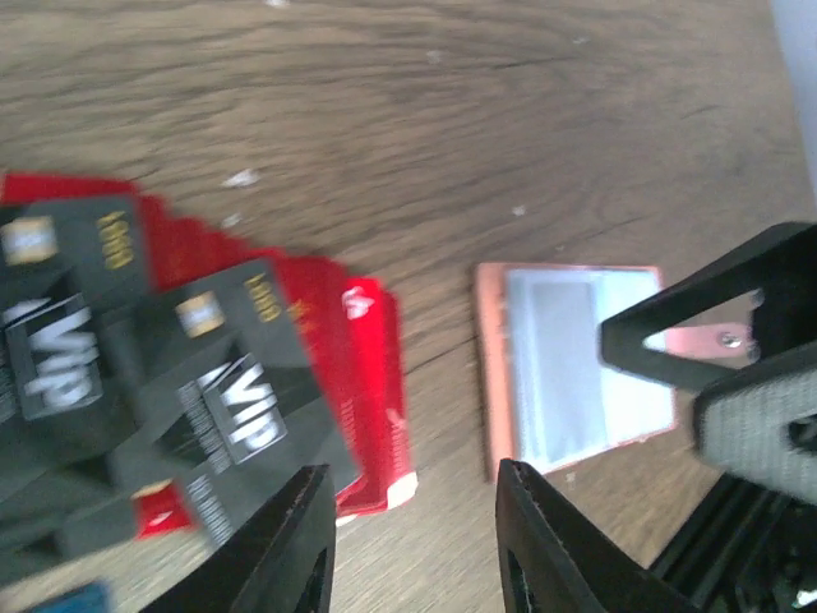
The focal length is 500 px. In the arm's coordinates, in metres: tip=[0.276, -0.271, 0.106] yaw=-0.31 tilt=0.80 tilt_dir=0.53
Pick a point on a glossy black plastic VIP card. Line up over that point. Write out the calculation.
Glossy black plastic VIP card: pixel (234, 414)
Where the gripper would land: (271, 445)
Error right in the image ≈ -0.012 m
Error up in the image ≈ 0.011 m
Image right, in the arm's axes = (cos(yaw), sin(yaw)) = (cos(-0.31), sin(-0.31)) = (0.952, -0.305)
Image up, in the arm's axes = (-sin(yaw), cos(yaw)) = (0.305, 0.952)
Move = error right × image right + error up × image up = -0.012 × (0.952, -0.305) + 0.011 × (0.305, 0.952) = (-0.008, 0.014) m
Target = tip + move = (0.276, -0.271) + (-0.008, 0.014) = (0.268, -0.257) m
Length of the move = √((-0.008)² + 0.014²) = 0.016 m
Lined up to begin with (within 0.02 m)? 0.016 < 0.02, so yes
